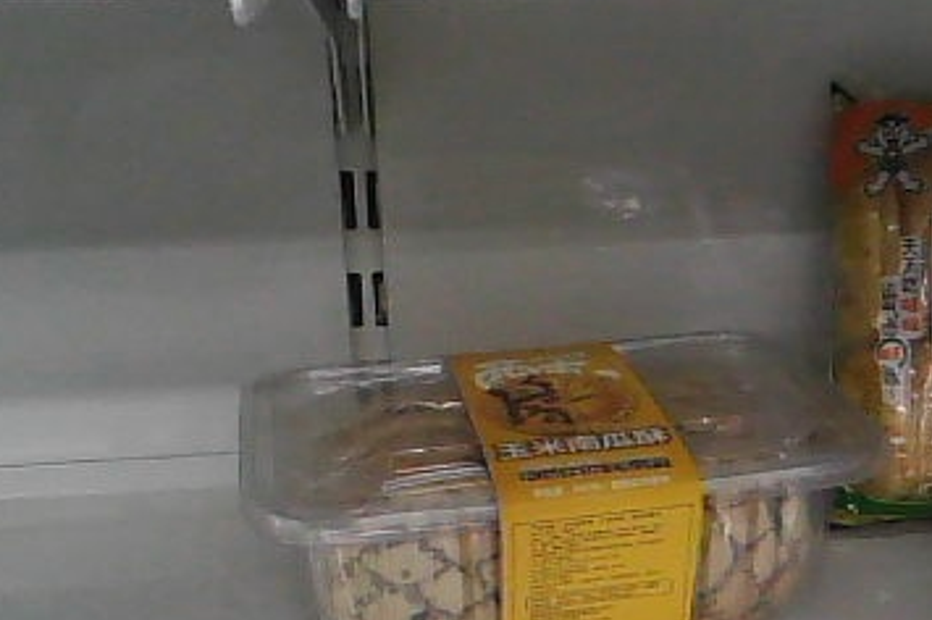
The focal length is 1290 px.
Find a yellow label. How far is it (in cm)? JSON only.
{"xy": [597, 476], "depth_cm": 46.4}
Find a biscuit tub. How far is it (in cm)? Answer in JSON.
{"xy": [363, 458], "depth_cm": 48.7}
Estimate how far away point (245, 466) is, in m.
0.490
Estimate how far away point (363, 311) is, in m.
0.635
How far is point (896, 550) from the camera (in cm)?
58.9
